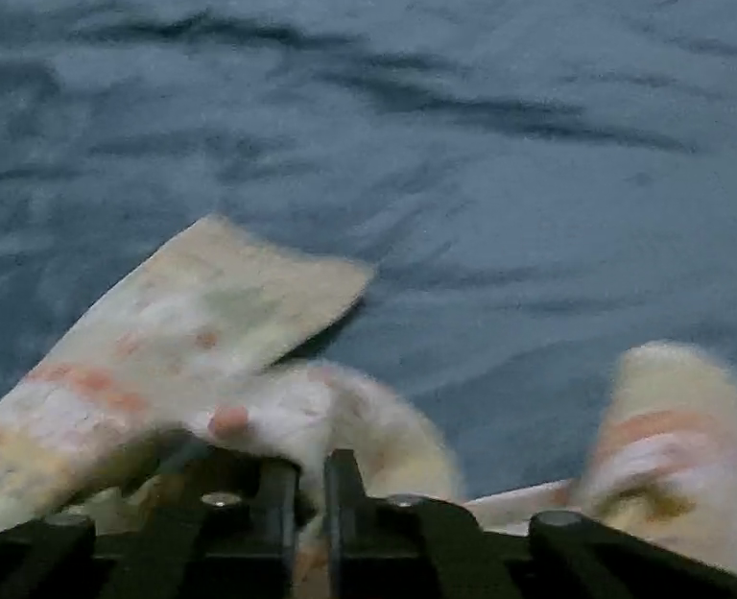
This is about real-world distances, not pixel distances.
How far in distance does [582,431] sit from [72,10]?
618mm

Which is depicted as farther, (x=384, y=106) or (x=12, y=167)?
(x=384, y=106)

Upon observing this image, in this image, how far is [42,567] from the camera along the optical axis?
0.07 meters

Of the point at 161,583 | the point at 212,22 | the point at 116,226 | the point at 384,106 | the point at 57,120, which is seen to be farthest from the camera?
the point at 212,22

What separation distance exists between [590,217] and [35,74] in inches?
16.58

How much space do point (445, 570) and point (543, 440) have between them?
0.20 m

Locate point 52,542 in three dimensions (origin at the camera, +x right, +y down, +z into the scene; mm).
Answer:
(-39, 31, 80)

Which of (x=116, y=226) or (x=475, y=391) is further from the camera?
(x=116, y=226)

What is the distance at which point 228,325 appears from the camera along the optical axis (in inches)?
10.20

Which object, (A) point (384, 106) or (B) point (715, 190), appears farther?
(A) point (384, 106)

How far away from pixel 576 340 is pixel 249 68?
37.7 centimetres

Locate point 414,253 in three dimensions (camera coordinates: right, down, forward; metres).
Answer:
(0.023, -0.023, 0.356)

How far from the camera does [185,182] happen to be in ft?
1.36

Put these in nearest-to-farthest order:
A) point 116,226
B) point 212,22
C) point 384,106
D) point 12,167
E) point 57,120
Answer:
1. point 116,226
2. point 12,167
3. point 57,120
4. point 384,106
5. point 212,22

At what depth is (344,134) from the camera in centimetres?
48.4

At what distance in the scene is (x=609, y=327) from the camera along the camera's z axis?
0.32 m

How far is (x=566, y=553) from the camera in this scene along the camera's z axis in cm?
8.2

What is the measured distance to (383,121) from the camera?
50.5 cm

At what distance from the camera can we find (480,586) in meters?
0.07

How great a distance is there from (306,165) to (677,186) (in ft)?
0.83

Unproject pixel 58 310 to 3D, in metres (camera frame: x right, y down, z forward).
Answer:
(-0.140, 0.005, 0.303)

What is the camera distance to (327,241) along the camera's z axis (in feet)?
1.17
